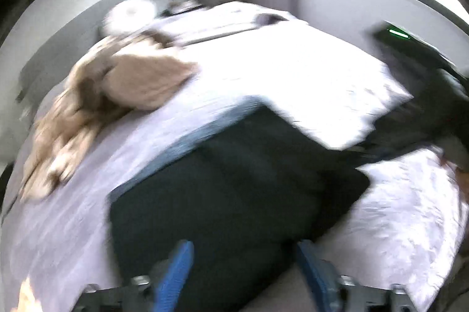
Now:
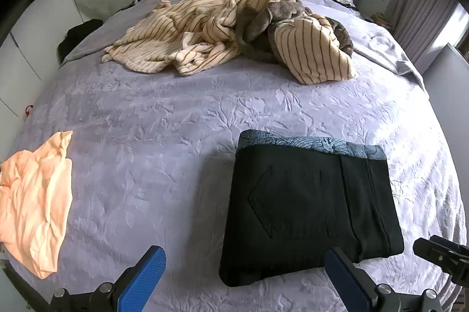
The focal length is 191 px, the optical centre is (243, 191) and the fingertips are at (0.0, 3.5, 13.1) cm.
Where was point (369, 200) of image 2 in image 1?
[270, 162]
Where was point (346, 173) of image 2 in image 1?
[219, 157]
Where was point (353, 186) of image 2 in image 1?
[235, 166]
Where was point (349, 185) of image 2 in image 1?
[230, 167]
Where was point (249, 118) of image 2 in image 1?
[115, 183]
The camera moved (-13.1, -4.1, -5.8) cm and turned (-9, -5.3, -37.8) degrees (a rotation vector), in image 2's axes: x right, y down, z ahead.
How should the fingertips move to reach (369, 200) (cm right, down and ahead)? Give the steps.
In image 1: (270, 162)
Lens distortion: too large to triangulate
Estimated depth ≈ 23.7 cm
Right of the camera ≈ 18.5 cm
Down from the camera ≈ 1.3 cm
From the fingertips = (right, down, depth) - fingertips = (18.5, 1.3, 23.7) - (0.0, 3.5, 13.1) = (18.5, -2.2, 10.6) cm
Between the fingers? no
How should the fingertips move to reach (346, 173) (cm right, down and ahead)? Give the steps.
In image 1: (219, 157)
Lens distortion: too large to triangulate
Estimated depth ≈ 25.3 cm
Right of the camera ≈ 15.3 cm
Down from the camera ≈ -2.7 cm
From the fingertips = (right, down, depth) - fingertips = (15.3, -2.7, 25.3) - (0.0, 3.5, 13.1) = (15.3, -6.2, 12.2) cm
Between the fingers? no
